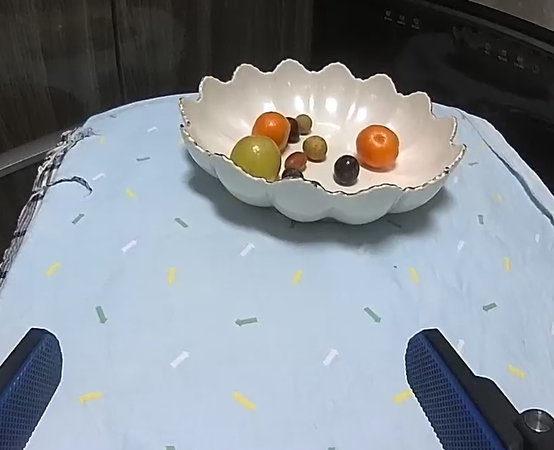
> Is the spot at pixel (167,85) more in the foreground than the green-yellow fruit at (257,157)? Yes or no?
No
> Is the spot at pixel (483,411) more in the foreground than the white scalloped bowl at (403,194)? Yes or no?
Yes
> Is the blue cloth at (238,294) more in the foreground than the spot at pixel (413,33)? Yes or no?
Yes
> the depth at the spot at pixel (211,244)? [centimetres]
34.2 centimetres
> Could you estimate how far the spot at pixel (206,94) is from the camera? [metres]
0.442 metres
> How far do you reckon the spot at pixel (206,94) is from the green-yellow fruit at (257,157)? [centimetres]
12.2 centimetres
